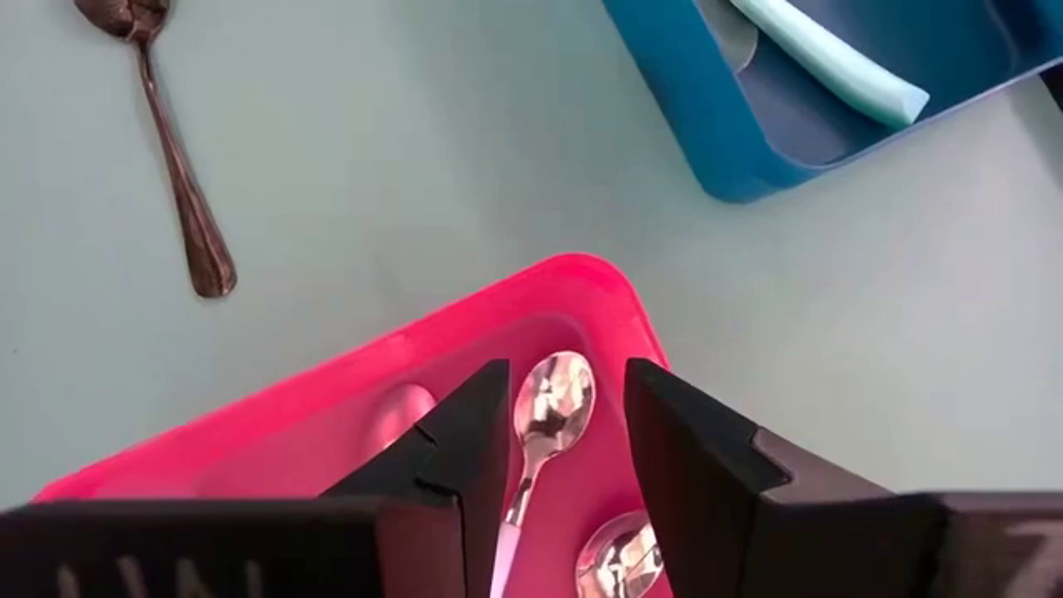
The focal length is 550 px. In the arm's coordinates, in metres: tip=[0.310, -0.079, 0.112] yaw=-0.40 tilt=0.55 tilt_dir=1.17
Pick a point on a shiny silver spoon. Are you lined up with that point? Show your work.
Shiny silver spoon: at (548, 407)
Going straight down, the gripper lands at: (555, 404)
Error right in the image ≈ -0.003 m
Error up in the image ≈ -0.001 m
Image right, in the arm's axes = (cos(yaw), sin(yaw)) = (cos(-0.40), sin(-0.40)) = (0.921, -0.389)
Image up, in the arm's axes = (-sin(yaw), cos(yaw)) = (0.389, 0.921)
Move = error right × image right + error up × image up = -0.003 × (0.921, -0.389) + (-0.001) × (0.389, 0.921) = (-0.003, 0.000) m
Goal = tip + move = (0.310, -0.079) + (-0.003, 0.000) = (0.307, -0.079) m
Distance to move = √((-0.003)² + 0.000²) = 0.003 m
Lined up (within 0.02 m)? 0.003 < 0.02, so yes
